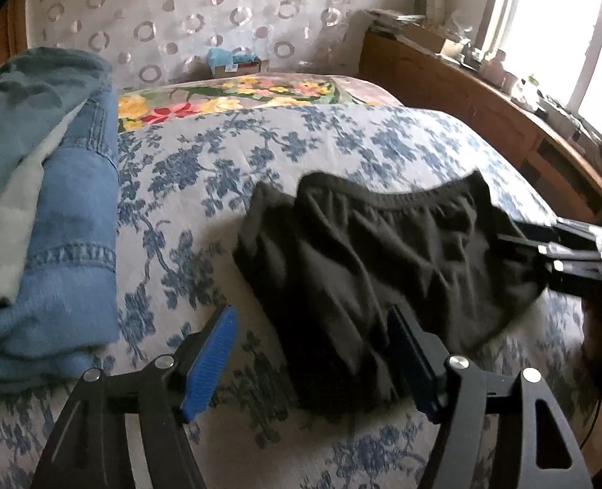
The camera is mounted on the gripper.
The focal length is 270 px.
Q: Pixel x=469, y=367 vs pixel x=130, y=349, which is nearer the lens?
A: Pixel x=469, y=367.
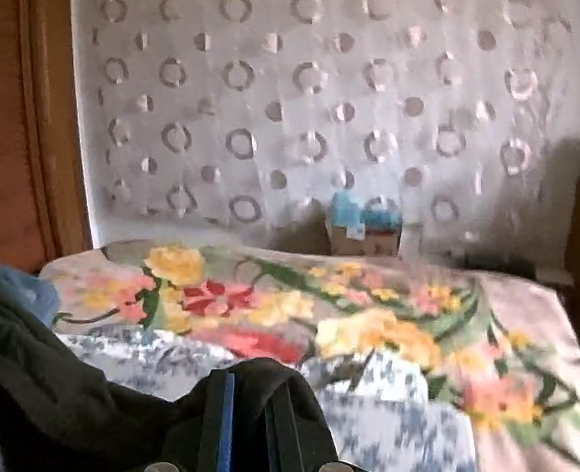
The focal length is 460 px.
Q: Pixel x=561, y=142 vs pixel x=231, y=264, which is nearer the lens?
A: Pixel x=231, y=264.
